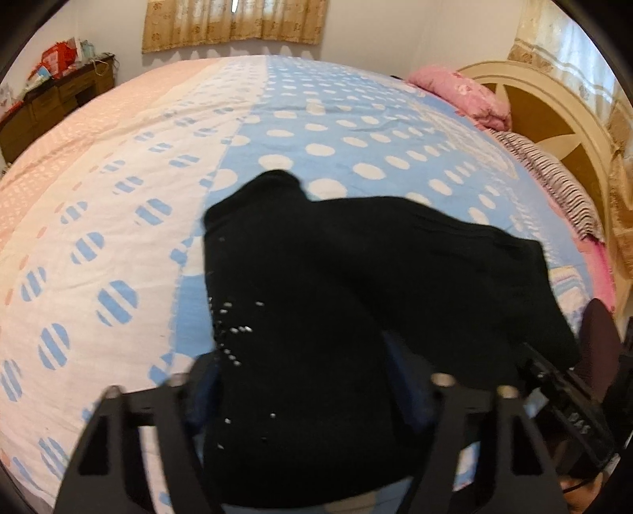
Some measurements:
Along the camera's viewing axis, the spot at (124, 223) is 0.135 meters out.
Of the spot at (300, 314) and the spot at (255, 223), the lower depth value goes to the spot at (300, 314).
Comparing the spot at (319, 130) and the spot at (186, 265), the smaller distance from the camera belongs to the spot at (186, 265).
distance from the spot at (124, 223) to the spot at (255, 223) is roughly 0.103 meters
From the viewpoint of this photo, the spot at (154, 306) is 0.110 meters away.
